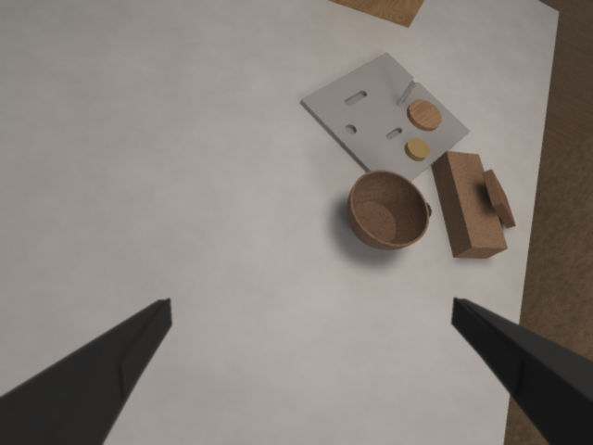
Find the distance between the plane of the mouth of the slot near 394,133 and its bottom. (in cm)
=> 0.7
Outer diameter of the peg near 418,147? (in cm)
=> 3.2
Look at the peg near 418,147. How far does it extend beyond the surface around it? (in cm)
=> 0.9
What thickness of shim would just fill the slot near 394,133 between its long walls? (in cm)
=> 0.9
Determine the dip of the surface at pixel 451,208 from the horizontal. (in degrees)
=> 90
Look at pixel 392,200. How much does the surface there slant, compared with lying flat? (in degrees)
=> 62
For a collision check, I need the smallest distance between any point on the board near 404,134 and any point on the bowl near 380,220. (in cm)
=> 1.6
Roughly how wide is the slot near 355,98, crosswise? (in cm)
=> 1.1
